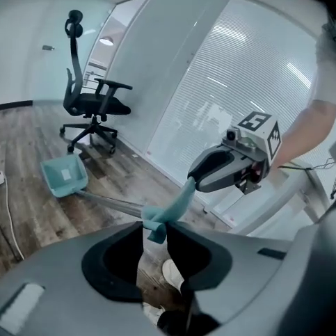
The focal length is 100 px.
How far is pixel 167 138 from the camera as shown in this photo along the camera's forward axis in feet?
3.526

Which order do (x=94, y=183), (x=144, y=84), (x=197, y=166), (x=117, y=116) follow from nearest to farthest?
1. (x=197, y=166)
2. (x=94, y=183)
3. (x=144, y=84)
4. (x=117, y=116)

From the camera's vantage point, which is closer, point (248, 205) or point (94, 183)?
point (94, 183)

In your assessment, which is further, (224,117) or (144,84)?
(144,84)

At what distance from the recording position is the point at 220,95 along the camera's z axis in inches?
30.67

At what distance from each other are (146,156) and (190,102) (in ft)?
2.445

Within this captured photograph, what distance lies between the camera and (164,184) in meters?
1.031

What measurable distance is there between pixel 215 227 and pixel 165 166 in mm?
825

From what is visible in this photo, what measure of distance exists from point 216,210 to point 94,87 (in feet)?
11.050

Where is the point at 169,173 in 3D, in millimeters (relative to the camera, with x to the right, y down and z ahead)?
(16, 62, 1167)

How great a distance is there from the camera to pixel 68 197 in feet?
1.459

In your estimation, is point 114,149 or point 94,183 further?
point 114,149

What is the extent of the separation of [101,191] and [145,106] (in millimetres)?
974

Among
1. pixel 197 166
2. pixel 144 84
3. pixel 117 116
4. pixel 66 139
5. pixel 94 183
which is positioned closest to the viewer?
pixel 197 166

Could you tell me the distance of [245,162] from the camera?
0.511 ft

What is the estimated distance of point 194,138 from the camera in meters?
0.977

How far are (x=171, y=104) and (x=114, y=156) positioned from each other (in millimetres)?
775

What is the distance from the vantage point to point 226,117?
0.821m

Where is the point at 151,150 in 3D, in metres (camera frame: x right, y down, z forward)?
(-0.180, -0.200, 1.177)

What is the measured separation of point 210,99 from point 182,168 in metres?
0.708

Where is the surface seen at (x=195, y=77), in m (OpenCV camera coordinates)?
(0.270, -0.825, 0.792)

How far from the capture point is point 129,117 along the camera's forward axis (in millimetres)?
1170

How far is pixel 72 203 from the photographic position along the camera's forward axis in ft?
1.444
